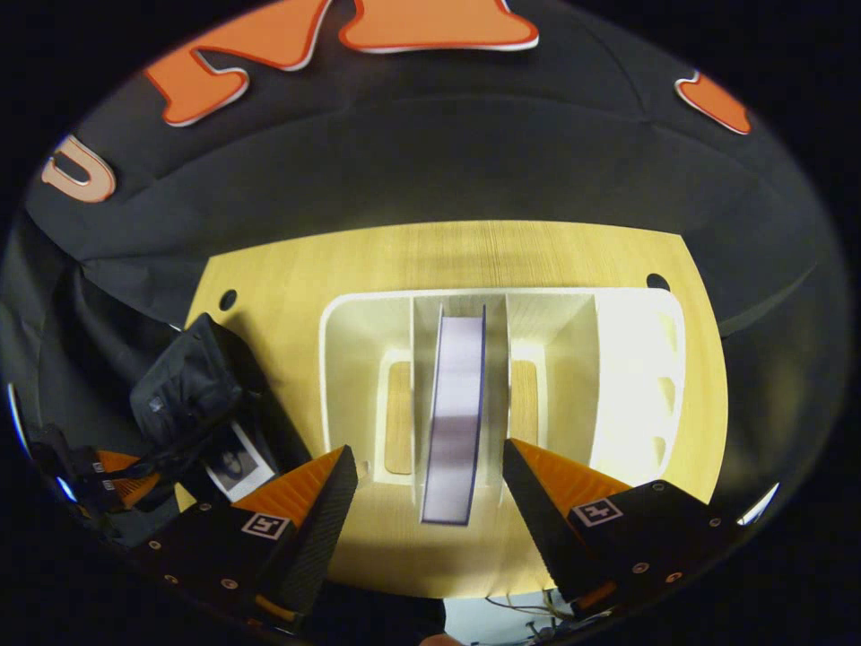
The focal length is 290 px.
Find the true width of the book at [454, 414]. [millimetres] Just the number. 31
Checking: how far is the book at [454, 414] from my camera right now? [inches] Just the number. 6.5
